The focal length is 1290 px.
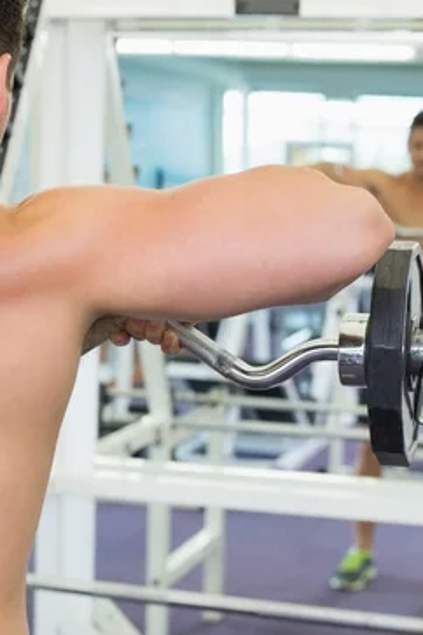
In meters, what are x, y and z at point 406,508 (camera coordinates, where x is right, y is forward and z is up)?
(0.46, 3.04, -0.45)

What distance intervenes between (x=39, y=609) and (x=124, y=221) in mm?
2300

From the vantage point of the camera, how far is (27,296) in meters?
1.21

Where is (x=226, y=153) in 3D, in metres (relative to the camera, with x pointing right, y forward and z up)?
(0.11, 10.02, 1.27)

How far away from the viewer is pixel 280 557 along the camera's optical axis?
558 centimetres

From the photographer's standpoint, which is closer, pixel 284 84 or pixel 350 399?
pixel 350 399

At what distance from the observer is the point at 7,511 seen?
126 cm

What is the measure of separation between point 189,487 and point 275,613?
0.91 m

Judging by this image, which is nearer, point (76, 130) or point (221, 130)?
point (76, 130)

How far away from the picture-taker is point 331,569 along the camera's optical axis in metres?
5.39

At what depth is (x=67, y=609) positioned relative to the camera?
3.31 metres

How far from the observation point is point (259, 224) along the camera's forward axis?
1.17 m

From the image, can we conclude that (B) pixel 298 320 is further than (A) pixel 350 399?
Yes

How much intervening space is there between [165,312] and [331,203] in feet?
0.61

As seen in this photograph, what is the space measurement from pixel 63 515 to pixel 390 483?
851mm

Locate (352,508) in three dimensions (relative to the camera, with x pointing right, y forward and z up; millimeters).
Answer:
(336, 3065, -455)

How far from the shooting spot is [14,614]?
1.33 m

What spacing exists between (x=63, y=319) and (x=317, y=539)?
4.81 meters

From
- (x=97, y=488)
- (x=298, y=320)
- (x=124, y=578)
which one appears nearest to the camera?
(x=97, y=488)

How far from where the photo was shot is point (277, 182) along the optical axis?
1.19 meters

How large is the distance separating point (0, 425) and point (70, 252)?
0.19 m

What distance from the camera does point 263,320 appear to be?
883cm

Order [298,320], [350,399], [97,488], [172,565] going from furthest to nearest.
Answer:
[298,320]
[350,399]
[172,565]
[97,488]
